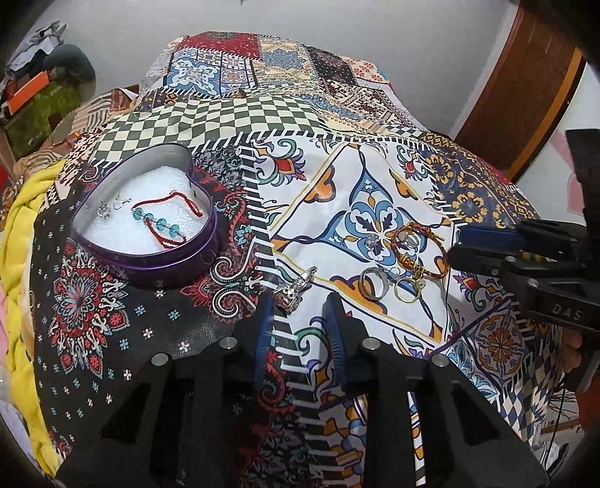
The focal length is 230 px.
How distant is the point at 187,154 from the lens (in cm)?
13.9

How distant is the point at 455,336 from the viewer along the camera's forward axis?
5.28 inches

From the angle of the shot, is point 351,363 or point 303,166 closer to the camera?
point 351,363

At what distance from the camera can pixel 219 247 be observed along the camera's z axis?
139mm

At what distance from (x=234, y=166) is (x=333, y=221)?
92 millimetres

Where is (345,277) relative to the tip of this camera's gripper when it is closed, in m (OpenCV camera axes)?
(0.029, -0.012, 0.015)

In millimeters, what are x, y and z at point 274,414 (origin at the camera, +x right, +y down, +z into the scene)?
(-13, 82, 87)

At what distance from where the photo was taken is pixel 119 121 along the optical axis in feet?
0.572

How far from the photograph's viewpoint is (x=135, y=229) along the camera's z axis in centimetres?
11.0

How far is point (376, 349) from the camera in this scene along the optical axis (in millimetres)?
72

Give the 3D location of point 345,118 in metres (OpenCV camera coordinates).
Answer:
(0.056, -0.152, 0.253)

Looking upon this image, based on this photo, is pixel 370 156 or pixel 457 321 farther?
pixel 370 156

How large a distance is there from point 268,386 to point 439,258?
17.0 centimetres

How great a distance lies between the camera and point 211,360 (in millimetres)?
66

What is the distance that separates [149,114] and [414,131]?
40.4 cm

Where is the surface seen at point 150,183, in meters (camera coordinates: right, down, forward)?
(-0.106, -0.041, 0.133)

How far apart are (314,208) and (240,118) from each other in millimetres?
118

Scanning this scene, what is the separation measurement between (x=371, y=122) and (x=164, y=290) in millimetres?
306

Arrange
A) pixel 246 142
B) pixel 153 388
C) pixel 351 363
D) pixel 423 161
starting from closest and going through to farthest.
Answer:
pixel 153 388, pixel 351 363, pixel 246 142, pixel 423 161

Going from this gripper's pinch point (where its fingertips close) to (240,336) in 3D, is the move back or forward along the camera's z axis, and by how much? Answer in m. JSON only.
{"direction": "back", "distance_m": 0.049}

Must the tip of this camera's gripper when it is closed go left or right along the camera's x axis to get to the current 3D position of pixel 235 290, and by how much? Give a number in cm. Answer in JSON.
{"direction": "left", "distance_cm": 3.7}

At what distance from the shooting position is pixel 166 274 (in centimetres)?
10.8

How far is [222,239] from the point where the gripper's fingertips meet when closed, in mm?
64

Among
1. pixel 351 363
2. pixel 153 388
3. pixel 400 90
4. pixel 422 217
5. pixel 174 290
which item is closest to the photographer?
pixel 153 388

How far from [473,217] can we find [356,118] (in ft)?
0.617

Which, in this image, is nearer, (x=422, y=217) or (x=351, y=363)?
(x=351, y=363)

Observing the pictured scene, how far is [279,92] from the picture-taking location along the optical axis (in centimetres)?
33.1
